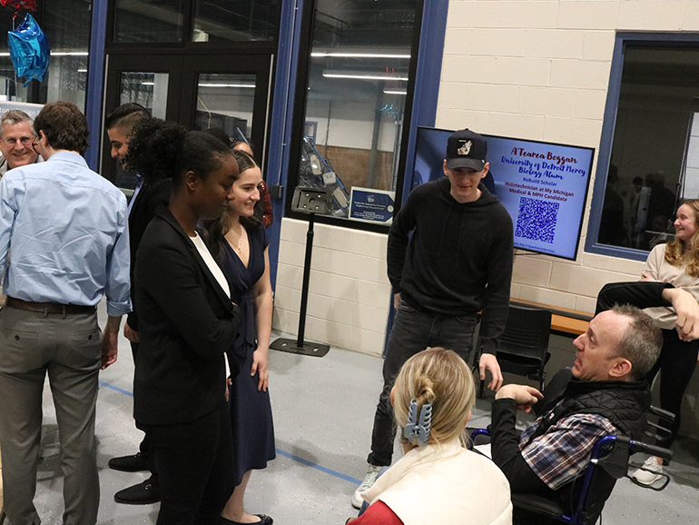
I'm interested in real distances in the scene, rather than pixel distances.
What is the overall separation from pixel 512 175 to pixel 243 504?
8.67 feet

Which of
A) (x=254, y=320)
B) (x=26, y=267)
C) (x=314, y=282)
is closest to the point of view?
(x=26, y=267)

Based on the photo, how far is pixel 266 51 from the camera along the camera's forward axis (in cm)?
508

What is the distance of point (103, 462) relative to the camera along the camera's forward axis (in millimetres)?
2766

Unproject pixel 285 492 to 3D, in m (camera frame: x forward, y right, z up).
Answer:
(2.67, -0.28, -1.02)

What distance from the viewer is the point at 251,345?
7.39ft

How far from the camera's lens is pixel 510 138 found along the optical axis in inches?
155

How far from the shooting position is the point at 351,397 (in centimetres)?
384

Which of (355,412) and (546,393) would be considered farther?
(355,412)

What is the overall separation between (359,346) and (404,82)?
2.09 m

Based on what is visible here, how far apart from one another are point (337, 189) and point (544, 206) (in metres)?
1.70

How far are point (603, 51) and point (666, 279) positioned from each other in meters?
1.58

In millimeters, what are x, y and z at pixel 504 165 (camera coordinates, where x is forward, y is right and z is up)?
(3992, 1025, 640)

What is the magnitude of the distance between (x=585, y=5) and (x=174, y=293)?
3.56 meters

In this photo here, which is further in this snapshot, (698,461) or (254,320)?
(698,461)

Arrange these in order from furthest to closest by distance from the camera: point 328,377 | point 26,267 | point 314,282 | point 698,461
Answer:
point 314,282 → point 328,377 → point 698,461 → point 26,267

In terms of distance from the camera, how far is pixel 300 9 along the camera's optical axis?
16.0 feet

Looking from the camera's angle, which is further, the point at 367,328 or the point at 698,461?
the point at 367,328

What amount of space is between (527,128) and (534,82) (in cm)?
31

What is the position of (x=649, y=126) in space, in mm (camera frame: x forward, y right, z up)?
(3924, 1953, 883)

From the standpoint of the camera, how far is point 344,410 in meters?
3.63

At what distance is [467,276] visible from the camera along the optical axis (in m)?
2.52

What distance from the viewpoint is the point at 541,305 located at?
4086mm
